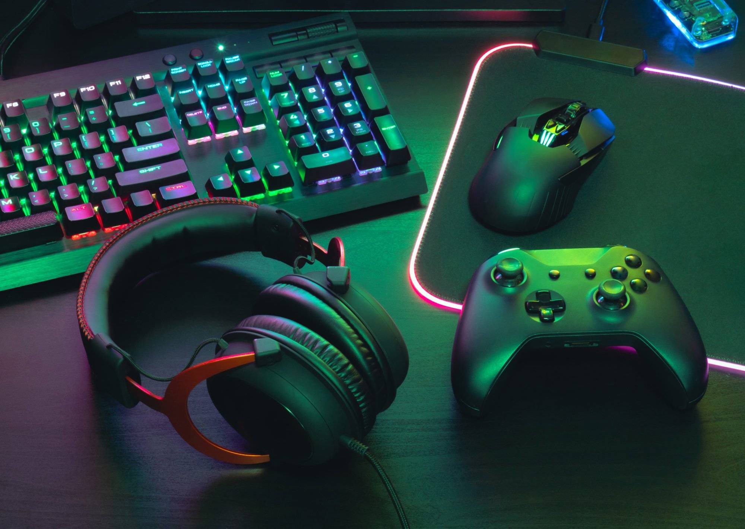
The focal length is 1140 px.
- width (the gaming headset): 7.6 inches
- gripper opening for the gaming mouse: 2.8 inches
- the headset ear cushion @ x=324, y=354 overall length: 3.5 inches
- the game controller estimated length: 5.9 inches
